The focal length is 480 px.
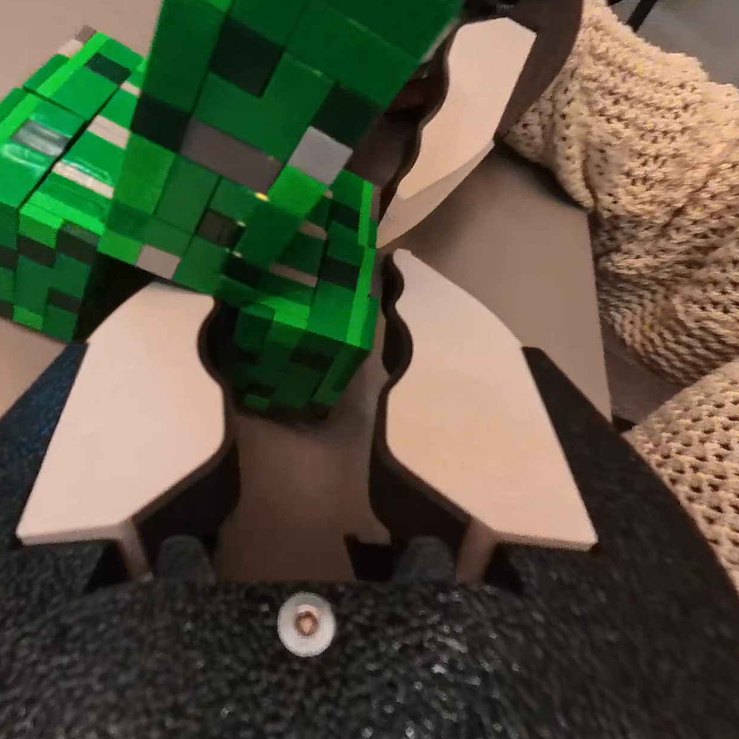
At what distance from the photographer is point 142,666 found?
0.162 feet

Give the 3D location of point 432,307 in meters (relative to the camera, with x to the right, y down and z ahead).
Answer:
(0.013, -0.014, 0.105)

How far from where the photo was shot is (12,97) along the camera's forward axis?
0.294ft

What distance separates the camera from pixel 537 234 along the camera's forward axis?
29.2cm

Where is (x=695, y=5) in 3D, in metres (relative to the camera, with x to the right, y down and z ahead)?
(2.198, -2.498, 3.232)

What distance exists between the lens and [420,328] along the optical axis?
99 millimetres

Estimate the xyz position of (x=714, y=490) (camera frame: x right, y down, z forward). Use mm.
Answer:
(153, 50, 256)

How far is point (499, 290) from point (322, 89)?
19.9 cm

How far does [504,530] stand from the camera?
70 mm

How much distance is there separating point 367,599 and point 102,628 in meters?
0.027

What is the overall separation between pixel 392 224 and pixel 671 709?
0.137 meters

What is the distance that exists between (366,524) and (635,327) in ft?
1.007

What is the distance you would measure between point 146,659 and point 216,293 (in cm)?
7.0

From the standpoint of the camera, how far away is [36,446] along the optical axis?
0.069 meters

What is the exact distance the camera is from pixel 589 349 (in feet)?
0.903

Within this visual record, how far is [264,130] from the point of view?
0.069 m

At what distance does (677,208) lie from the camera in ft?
1.065
